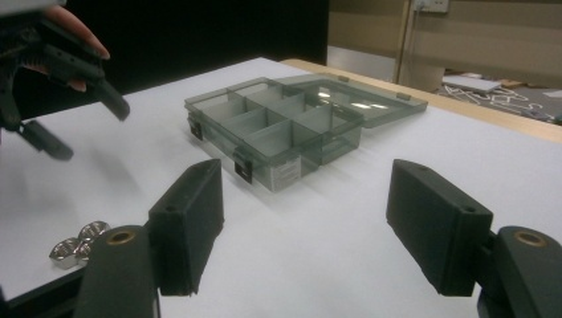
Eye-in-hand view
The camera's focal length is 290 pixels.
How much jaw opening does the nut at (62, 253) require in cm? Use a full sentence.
To fit around the nut at (62, 253), the fingers should spread 1.9 cm.
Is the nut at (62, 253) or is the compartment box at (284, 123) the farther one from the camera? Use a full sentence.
Ranking the nut at (62, 253) and the compartment box at (284, 123) by depth, the farther comes out as the compartment box.
